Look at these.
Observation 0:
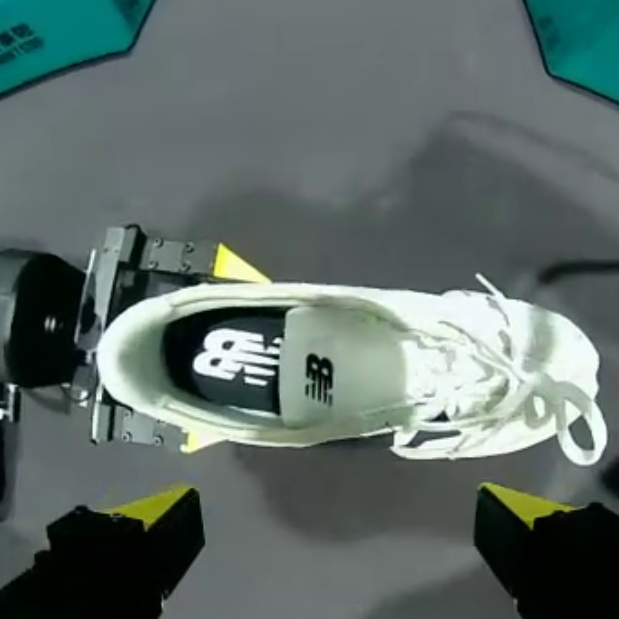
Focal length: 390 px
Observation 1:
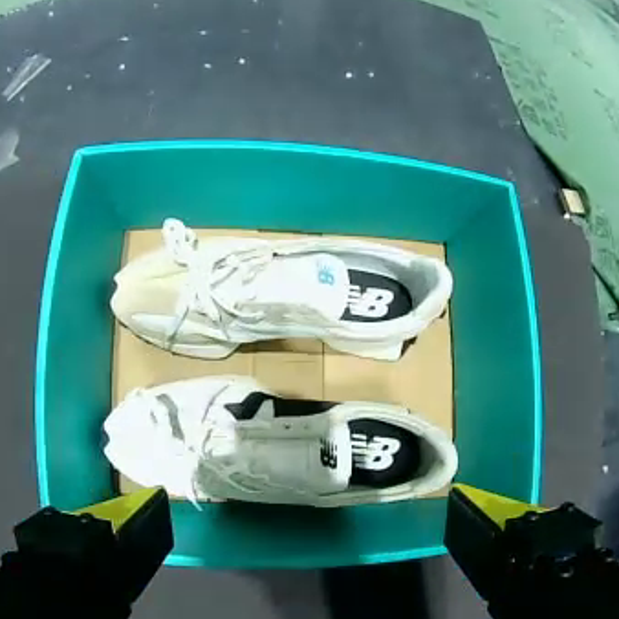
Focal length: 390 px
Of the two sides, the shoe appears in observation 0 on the right.
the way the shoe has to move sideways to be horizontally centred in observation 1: right.
